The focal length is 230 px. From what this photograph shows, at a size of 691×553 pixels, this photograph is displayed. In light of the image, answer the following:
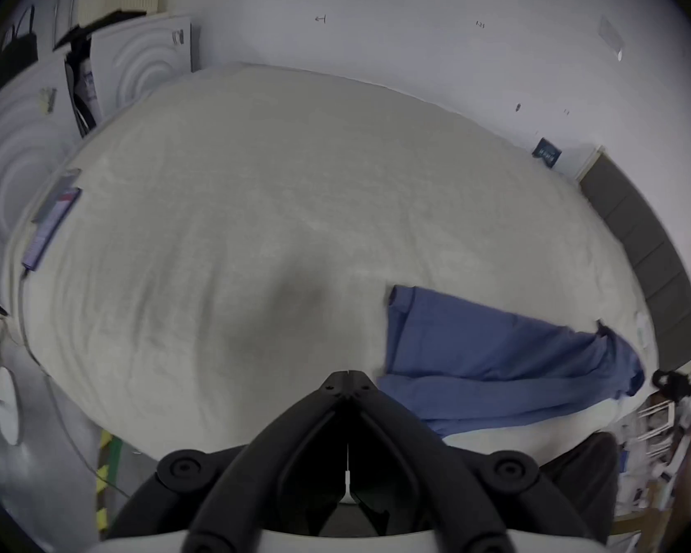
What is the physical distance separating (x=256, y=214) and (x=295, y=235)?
53 millimetres

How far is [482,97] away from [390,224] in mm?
1073

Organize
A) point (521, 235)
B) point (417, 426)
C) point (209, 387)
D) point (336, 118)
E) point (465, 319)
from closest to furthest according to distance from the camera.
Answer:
point (417, 426), point (209, 387), point (465, 319), point (521, 235), point (336, 118)

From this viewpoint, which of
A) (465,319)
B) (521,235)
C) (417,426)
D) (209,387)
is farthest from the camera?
(521,235)

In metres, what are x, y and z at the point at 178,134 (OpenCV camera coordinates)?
(-0.307, -0.258, 0.303)

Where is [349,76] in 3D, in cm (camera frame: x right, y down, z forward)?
(1.6, -89.0, 79.2)

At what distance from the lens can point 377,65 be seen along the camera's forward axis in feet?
2.415

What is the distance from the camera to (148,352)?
15.3 cm

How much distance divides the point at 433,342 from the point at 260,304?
0.167 meters

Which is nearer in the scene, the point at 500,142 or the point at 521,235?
the point at 521,235

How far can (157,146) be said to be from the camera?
0.279 m

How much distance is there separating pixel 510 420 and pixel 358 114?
619 mm

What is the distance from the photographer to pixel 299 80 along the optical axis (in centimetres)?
56.9

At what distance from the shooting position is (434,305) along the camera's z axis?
0.230m

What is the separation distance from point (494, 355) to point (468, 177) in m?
0.352

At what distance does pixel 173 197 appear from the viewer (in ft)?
0.764

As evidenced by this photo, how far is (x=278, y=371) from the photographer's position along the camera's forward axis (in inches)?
6.89

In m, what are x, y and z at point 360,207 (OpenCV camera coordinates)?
(0.019, -0.086, 0.282)

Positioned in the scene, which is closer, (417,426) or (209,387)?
(417,426)

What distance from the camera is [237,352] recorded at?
0.571 ft

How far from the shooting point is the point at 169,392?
143 millimetres

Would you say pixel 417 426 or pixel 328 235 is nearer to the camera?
pixel 417 426

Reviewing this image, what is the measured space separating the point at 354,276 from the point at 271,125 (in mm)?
331
